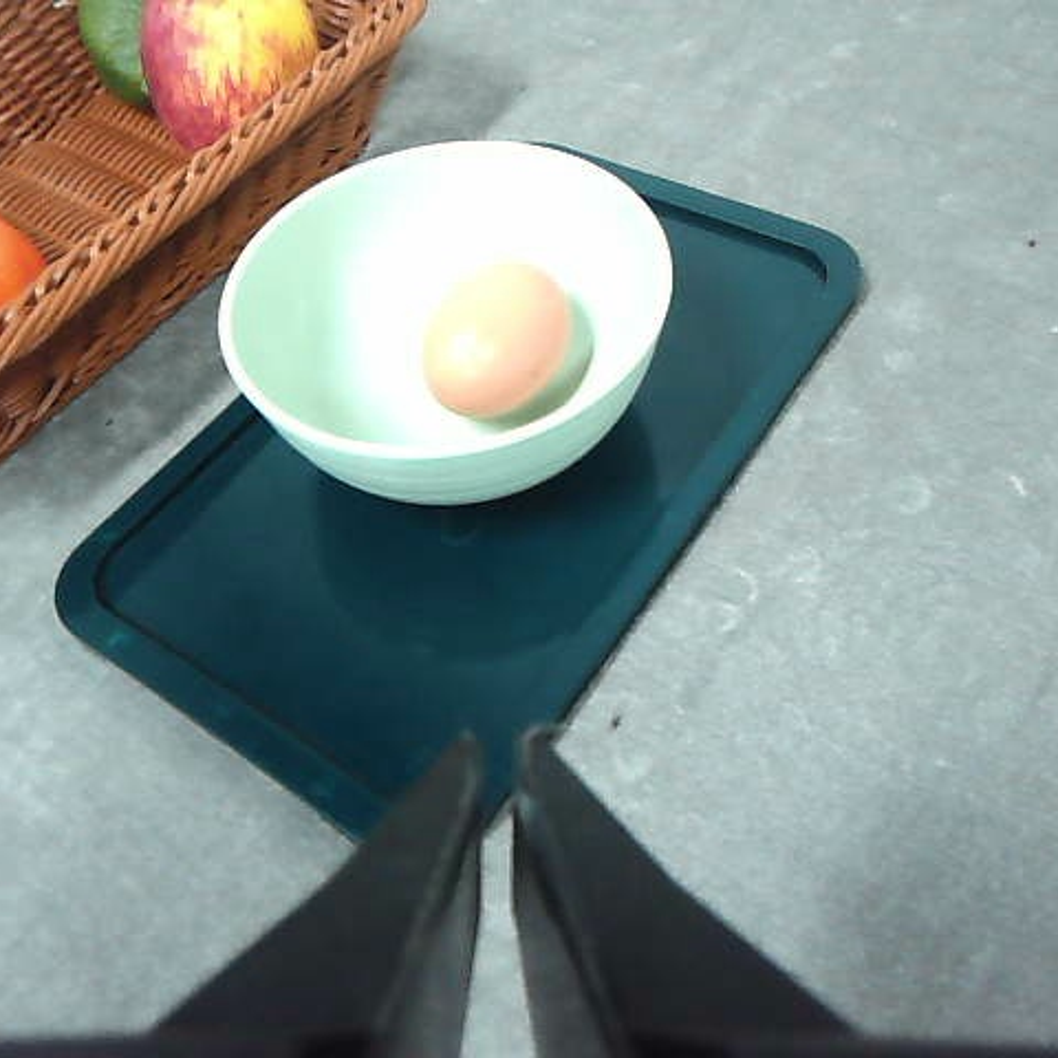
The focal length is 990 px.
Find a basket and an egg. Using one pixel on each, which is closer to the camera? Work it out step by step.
Basket: at (102, 166), depth ≈ 44.8 cm
Egg: at (497, 338), depth ≈ 30.5 cm
Comparison: 30.5 < 44.8
Closer to the camera: egg
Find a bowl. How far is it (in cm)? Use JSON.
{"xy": [333, 331], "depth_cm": 33.5}
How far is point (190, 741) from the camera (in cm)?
28.8
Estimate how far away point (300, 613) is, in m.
0.304
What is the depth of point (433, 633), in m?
0.296
